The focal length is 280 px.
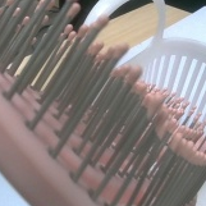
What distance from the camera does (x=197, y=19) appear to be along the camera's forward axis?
1.490 ft

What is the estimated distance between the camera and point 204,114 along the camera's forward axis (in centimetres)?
21.6

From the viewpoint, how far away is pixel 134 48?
0.383m

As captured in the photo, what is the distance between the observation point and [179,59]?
20.8 centimetres

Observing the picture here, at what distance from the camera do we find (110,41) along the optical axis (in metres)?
0.423

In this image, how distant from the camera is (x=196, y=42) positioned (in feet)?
0.658

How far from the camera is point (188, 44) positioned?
0.201m

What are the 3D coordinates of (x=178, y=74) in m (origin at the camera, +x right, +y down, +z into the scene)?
(0.057, -0.022, 0.215)

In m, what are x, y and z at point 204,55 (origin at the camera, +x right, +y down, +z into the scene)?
(0.072, -0.034, 0.201)

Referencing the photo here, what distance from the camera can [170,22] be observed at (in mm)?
467

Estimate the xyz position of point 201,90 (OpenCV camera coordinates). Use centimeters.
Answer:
(7.3, -1.0, 21.2)

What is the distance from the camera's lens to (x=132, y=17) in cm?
49.7
